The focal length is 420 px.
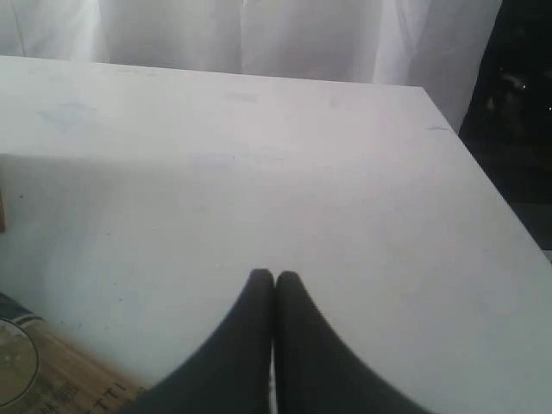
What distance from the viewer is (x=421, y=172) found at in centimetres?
48.6

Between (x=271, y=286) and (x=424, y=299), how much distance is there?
26.2 centimetres

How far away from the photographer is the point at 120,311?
0.30 m

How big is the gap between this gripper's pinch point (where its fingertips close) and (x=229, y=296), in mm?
209

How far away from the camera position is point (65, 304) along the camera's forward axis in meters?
0.30

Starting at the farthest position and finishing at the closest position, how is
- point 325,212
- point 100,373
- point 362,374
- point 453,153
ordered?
point 453,153 → point 325,212 → point 100,373 → point 362,374

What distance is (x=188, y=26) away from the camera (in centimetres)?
71.2

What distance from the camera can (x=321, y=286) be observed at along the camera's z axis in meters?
0.34

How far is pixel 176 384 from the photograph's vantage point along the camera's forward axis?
6.4 centimetres

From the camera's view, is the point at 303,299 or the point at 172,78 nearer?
the point at 303,299

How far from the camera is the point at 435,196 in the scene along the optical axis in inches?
17.65

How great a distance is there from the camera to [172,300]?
31.4cm

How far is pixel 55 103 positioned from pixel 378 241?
461 mm

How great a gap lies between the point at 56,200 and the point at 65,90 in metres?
0.27

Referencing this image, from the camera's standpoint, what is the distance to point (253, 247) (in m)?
0.37

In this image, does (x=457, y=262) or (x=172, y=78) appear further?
(x=172, y=78)

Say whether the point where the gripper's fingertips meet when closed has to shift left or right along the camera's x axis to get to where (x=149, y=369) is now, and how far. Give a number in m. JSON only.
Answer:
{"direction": "left", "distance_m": 0.078}

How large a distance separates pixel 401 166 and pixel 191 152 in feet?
0.80

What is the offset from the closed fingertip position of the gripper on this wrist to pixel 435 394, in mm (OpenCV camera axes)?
(101, 97, 148)

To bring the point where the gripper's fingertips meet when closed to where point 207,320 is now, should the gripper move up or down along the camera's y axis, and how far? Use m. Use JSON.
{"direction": "down", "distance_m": 0.061}

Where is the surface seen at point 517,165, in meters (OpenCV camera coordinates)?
(1.159, -0.112, 2.053)

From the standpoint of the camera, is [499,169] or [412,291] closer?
[412,291]

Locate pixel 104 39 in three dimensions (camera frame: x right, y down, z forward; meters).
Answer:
(-0.292, -0.256, 0.735)

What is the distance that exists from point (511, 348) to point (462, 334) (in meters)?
0.03

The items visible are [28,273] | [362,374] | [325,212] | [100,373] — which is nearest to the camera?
[362,374]

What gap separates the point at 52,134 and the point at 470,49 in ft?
2.09

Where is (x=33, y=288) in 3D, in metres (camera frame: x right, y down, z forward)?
(-0.177, 0.073, 0.315)
